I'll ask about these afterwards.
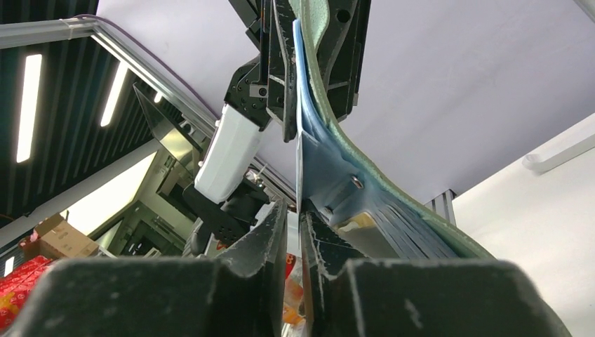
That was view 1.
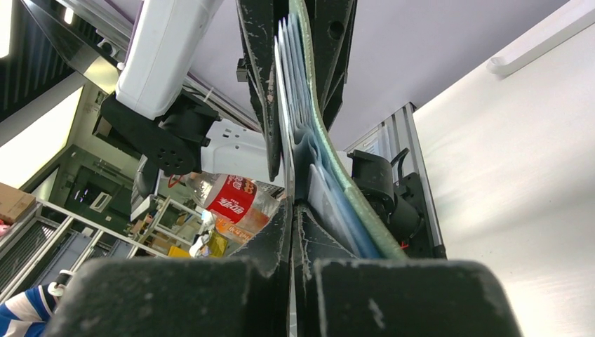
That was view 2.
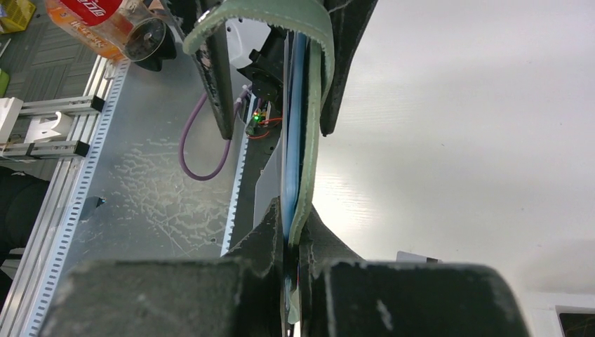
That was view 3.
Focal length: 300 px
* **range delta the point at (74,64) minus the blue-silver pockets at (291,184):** 84 inches
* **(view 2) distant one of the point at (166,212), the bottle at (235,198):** The point at (166,212)
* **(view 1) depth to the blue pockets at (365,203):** 5 inches
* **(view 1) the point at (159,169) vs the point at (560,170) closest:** The point at (560,170)
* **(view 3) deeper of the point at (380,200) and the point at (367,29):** The point at (367,29)
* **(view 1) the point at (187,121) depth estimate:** 31 inches
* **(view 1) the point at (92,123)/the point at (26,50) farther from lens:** The point at (92,123)
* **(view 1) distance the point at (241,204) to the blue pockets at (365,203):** 14 inches
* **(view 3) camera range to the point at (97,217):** 23 inches
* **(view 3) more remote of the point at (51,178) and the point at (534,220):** The point at (51,178)
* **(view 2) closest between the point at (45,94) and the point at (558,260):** The point at (558,260)
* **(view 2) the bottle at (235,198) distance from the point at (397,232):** 14 inches
